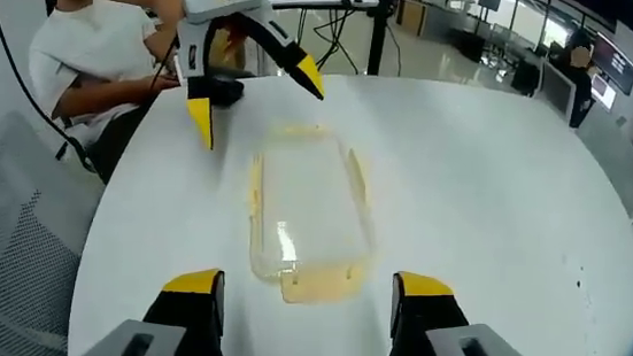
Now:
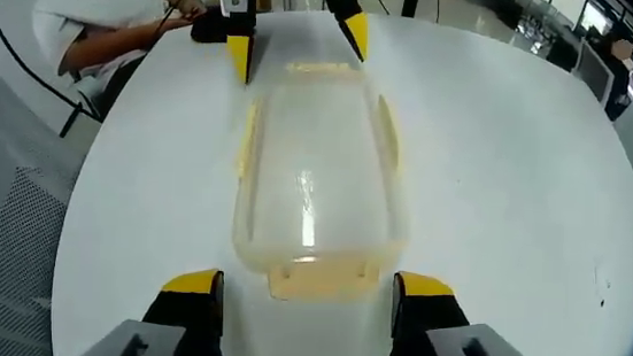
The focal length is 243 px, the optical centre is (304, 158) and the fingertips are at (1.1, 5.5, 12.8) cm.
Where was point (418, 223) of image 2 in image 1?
[387, 238]
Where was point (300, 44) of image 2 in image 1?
[279, 107]
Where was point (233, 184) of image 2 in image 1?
[244, 221]
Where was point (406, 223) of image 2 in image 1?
[377, 238]
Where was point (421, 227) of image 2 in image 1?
[389, 241]
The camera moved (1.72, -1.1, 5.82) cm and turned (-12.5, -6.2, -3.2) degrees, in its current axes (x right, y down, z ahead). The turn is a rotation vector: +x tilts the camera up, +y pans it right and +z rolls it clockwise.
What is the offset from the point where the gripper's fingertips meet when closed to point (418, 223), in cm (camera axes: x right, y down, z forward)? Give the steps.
Match in image 1: (387, 238)
Lens distortion: too large to triangulate
Depth by eye ≈ 15.0 cm
Right of the camera ≈ 7.9 cm
Down from the camera ≈ 4.5 cm
Offset = (right, down, depth) - fingertips = (7.9, 4.5, 15.0) - (1.1, 5.5, 12.8) = (6.8, -1.0, 2.2) cm
Would the fingertips close on that exact spot? no
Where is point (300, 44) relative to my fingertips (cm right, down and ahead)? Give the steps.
Match in image 1: (279, 107)
Lens distortion: small
Corrected for the turn = (279, 107) rotated by (12.5, 6.2, 3.2) degrees = (309, 48)
Shift in x = 309 - 300 = 9 px, too small to triangulate
Depth by eye ≈ 27.7 cm
Right of the camera ≈ -0.5 cm
Down from the camera ≈ -14.1 cm
Offset = (right, down, depth) - fingertips = (-0.5, -14.1, 27.7) - (1.1, 5.5, 12.8) = (-1.6, -19.6, 14.9) cm
Would the fingertips close on that exact spot? no
